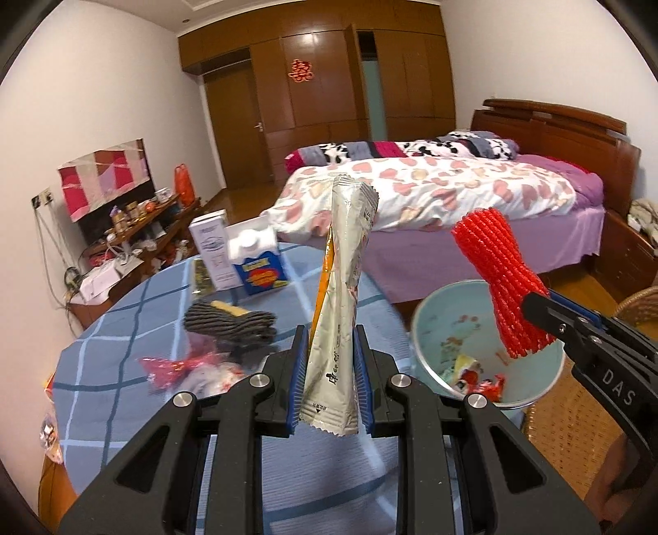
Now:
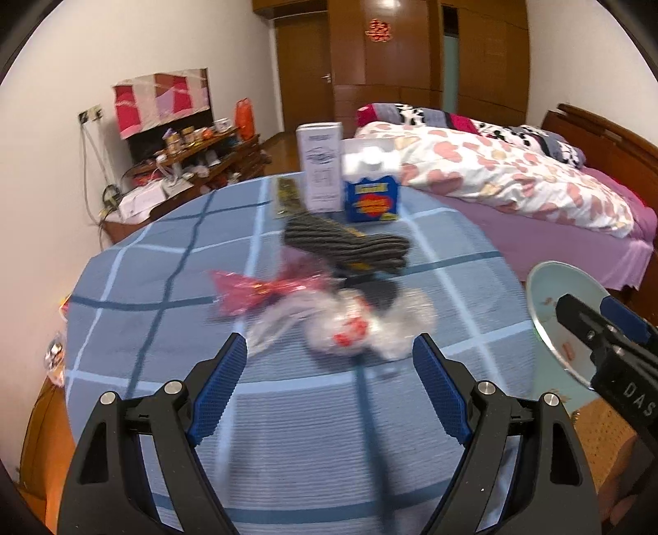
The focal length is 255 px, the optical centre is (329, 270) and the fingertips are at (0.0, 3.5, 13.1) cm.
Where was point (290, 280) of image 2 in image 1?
[195, 358]
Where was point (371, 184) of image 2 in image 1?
[254, 261]
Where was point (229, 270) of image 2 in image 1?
[155, 355]
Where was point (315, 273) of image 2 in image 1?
[211, 351]
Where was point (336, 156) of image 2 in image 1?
[224, 242]
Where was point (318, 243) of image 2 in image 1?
[206, 328]
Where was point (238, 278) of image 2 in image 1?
[159, 362]
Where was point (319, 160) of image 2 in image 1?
[213, 248]
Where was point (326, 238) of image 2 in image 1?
[211, 323]
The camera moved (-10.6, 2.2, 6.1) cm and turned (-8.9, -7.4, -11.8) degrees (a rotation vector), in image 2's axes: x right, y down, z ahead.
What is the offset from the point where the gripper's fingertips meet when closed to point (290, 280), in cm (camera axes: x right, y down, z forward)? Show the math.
In image 1: (195, 358)
Lens distortion: too large to triangulate
Depth by eye ≈ 23.9 cm
Right of the camera = (x - centre x) × depth / focal length = (290 - 329) × 23.9 / 255 = -3.7 cm
Down from the camera = (y - centre y) × depth / focal length = (280 - 270) × 23.9 / 255 = 0.9 cm
Offset = (right, down, depth) - fingertips = (-3.7, 0.9, 23.9) - (0.0, 3.5, 13.1) = (-3.7, -2.6, 10.8) cm
Between the fingers? no
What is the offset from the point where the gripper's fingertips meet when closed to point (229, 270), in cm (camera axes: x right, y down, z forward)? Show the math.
In image 1: (155, 355)
Lens distortion: too large to triangulate
Depth by eye ≈ 28.5 cm
Right of the camera ≈ -11.8 cm
Down from the camera ≈ 0.1 cm
Offset = (right, down, depth) - fingertips = (-11.8, 0.1, 28.5) - (0.0, 3.5, 13.1) = (-11.8, -3.4, 15.4) cm
Between the fingers? no
